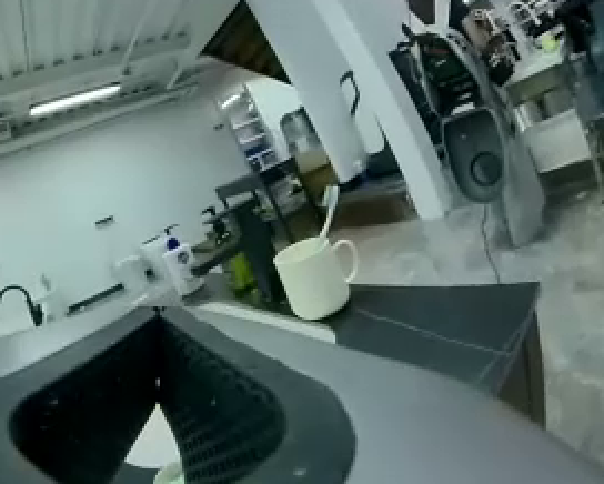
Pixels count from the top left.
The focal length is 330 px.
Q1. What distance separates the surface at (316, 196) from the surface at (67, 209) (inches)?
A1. 124.3 in or so.

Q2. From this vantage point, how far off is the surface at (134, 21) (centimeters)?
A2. That's 257.1 cm.

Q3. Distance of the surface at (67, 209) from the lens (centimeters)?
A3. I'd estimate 369.0 cm.

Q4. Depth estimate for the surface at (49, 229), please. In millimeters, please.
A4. Estimated at 3552 mm.

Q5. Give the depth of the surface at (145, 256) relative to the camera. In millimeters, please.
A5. The camera is 4108 mm from the surface at (145, 256).

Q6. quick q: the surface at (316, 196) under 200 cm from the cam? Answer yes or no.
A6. No

